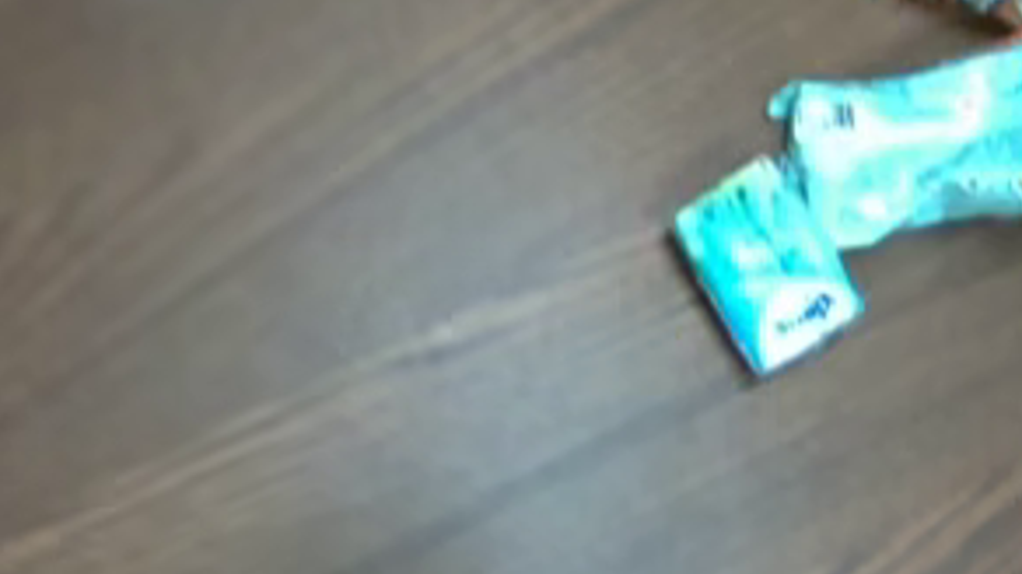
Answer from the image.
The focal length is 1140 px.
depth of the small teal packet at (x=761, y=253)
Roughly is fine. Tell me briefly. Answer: The camera sees the small teal packet at (x=761, y=253) at a depth of 0.46 m.
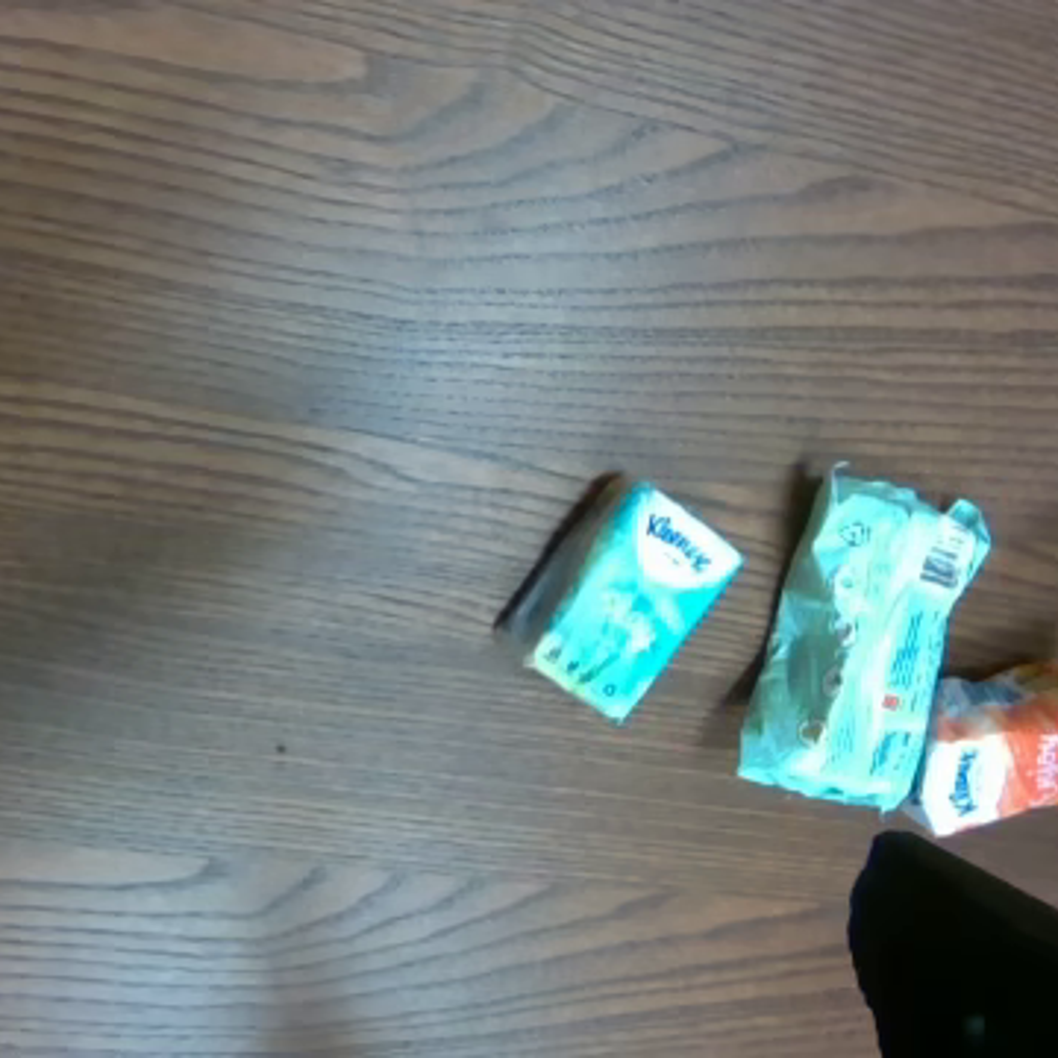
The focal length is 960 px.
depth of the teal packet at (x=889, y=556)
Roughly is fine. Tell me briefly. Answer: The camera sees the teal packet at (x=889, y=556) at a depth of 0.34 m.
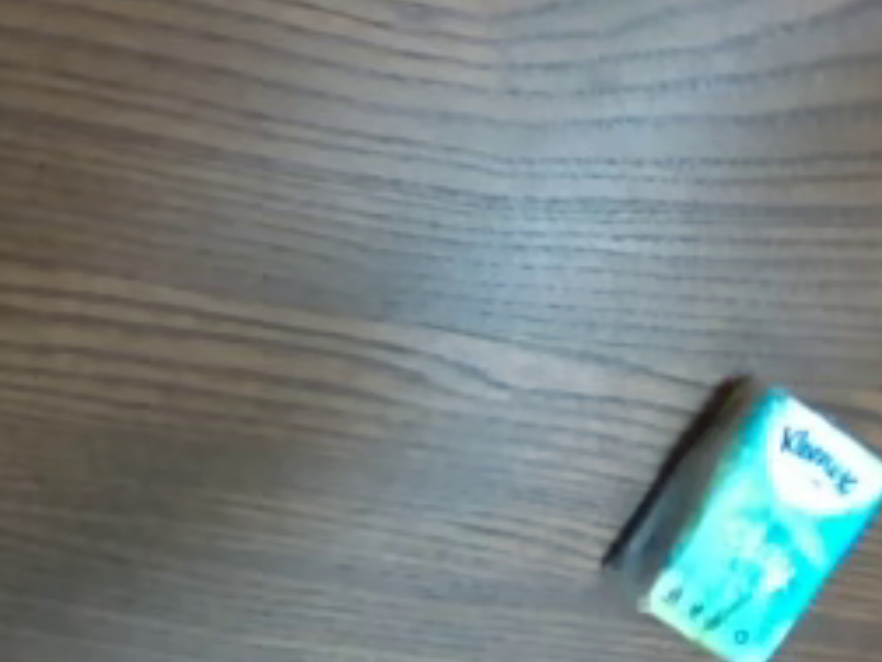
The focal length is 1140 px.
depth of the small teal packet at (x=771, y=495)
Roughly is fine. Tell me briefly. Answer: The camera sees the small teal packet at (x=771, y=495) at a depth of 0.32 m.
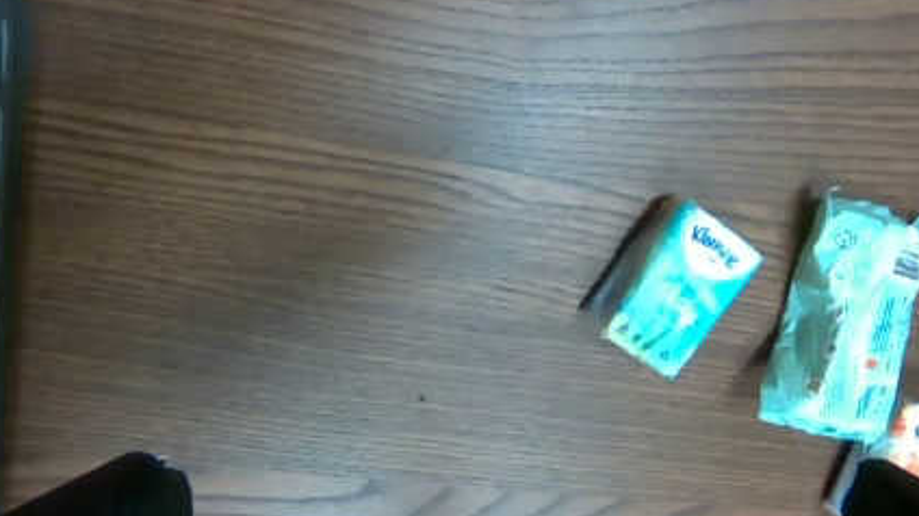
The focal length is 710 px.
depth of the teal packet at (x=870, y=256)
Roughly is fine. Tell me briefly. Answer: The camera sees the teal packet at (x=870, y=256) at a depth of 0.34 m.
